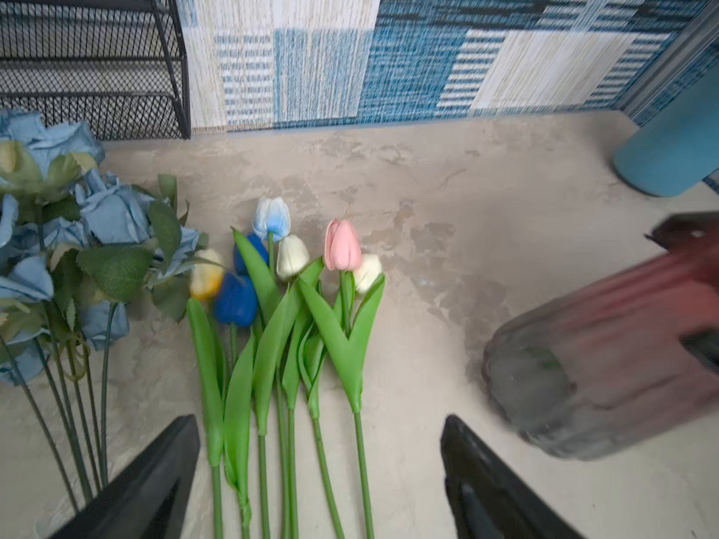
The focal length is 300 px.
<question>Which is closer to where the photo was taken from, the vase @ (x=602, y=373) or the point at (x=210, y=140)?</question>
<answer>the vase @ (x=602, y=373)</answer>
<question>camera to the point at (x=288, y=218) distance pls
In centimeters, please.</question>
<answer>29.4cm</answer>
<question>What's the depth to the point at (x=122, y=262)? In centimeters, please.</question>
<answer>15.8cm</answer>
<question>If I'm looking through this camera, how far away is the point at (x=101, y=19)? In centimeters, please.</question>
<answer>25.6cm</answer>
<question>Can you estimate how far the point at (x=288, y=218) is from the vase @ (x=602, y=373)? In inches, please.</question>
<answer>10.0in</answer>
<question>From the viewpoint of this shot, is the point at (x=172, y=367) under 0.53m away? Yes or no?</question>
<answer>yes</answer>
